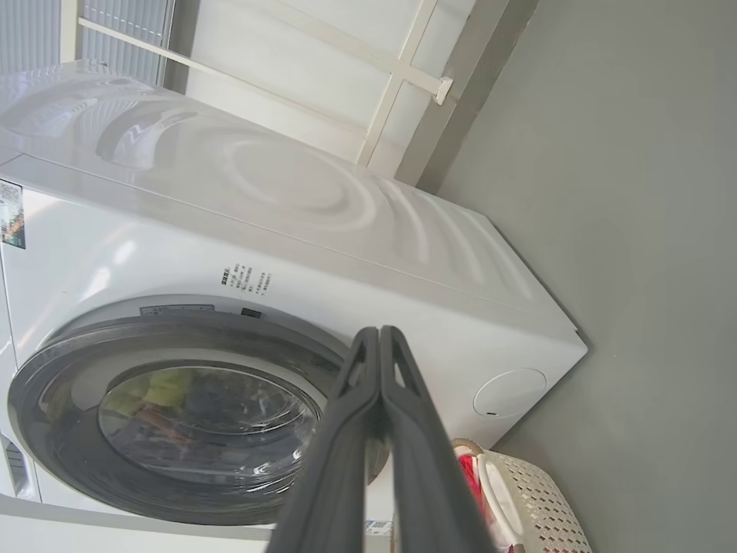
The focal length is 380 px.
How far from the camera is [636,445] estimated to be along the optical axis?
40.5 centimetres

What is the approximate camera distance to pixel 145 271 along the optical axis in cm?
35.2

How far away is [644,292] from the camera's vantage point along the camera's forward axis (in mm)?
443

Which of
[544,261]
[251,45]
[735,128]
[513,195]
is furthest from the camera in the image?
[251,45]

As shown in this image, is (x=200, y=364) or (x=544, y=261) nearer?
(x=200, y=364)

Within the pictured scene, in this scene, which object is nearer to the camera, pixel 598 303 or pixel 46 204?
pixel 46 204

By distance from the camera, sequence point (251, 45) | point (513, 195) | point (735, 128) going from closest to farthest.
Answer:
point (735, 128), point (513, 195), point (251, 45)

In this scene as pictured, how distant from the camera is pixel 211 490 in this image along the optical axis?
22.68 inches

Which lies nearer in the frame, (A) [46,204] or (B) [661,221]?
(A) [46,204]

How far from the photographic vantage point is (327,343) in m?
0.391

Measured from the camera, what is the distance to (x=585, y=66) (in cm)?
63.9

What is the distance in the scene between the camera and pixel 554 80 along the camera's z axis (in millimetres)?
708

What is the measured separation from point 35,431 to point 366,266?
39.8cm

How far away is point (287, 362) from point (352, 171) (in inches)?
13.38

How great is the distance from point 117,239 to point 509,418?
52.3 centimetres

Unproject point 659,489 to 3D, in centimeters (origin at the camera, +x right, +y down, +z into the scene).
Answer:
(29.6, 21.7, 37.0)

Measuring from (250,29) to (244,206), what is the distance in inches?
27.54

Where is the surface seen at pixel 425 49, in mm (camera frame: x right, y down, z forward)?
(150, -585, 967)

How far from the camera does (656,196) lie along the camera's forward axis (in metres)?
0.460

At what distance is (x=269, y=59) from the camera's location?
35.37 inches

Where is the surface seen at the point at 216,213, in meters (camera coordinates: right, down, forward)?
(-0.148, -0.062, 0.369)

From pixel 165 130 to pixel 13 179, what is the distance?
0.635ft

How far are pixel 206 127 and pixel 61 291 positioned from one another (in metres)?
0.279
